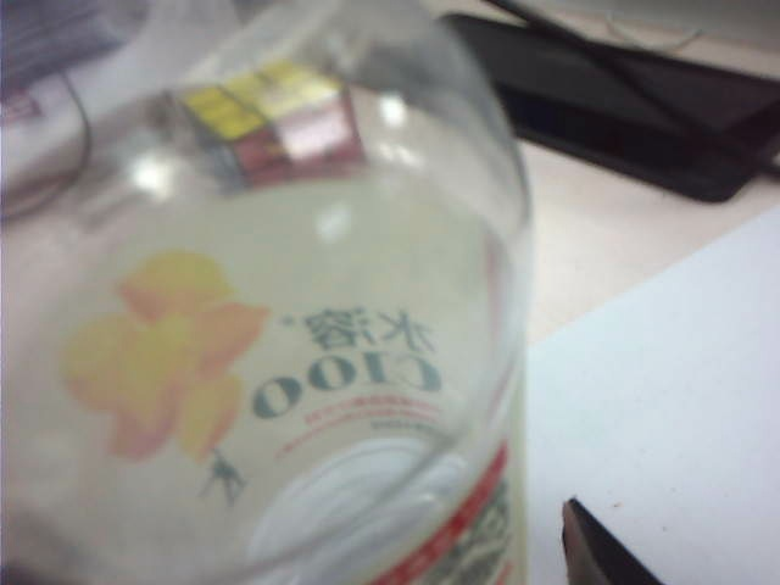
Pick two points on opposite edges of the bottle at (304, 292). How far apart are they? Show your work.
Physical size ≈ 22.0 cm
Edge pixels: (15, 292), (527, 292)
Size in pixels = 527 - 15 = 512 px
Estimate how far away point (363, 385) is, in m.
0.180
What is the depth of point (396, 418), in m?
0.170
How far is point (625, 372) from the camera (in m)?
0.178
